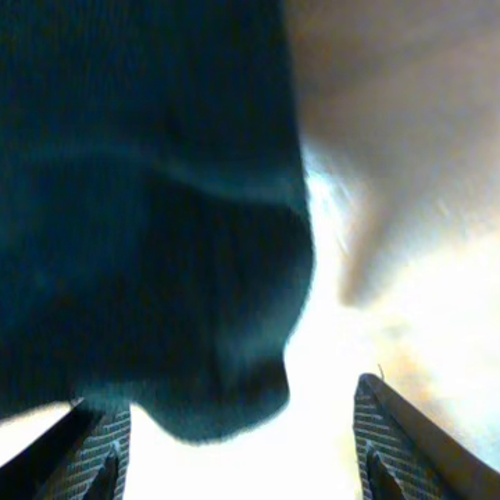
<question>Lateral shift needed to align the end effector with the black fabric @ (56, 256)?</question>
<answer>Should be 3.3 centimeters left.</answer>
